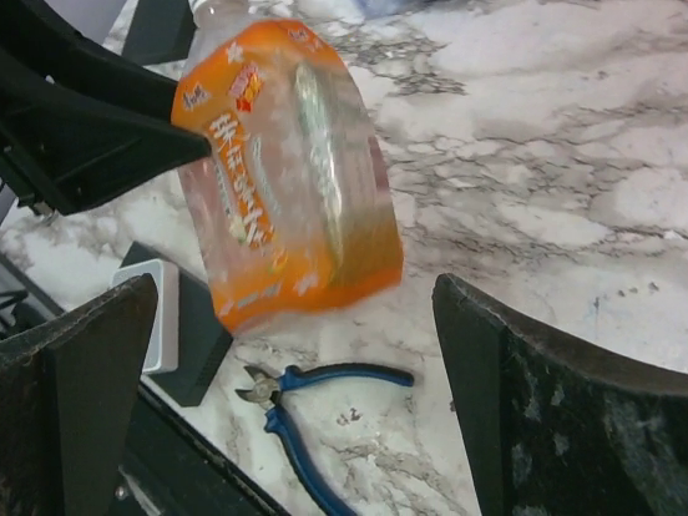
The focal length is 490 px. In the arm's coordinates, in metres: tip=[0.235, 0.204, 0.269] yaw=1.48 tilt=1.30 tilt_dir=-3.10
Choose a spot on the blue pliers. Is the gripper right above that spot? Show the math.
Blue pliers: pixel (267, 391)
Spot straight below the gripper: (461, 363)
Gap right in the picture: about -0.157 m
Gap up in the picture: about -0.013 m
Picture right, in the arm's axes = (cos(yaw), sin(yaw)) = (cos(1.48), sin(1.48)) = (0.091, 0.996)
Picture up, in the arm's axes = (-sin(yaw), cos(yaw)) = (-0.996, 0.091)
Move = gap right * picture right + gap up * picture up = -0.157 * (0.091, 0.996) + (-0.013) * (-0.996, 0.091) = (-0.001, -0.158) m
Target = tip + move = (0.235, 0.204) + (-0.001, -0.158) = (0.234, 0.046) m
Distance to move = sqrt((-0.001)^2 + (-0.158)^2) = 0.158 m
Lined up (within 0.02 m)? 0.158 >= 0.02, so no
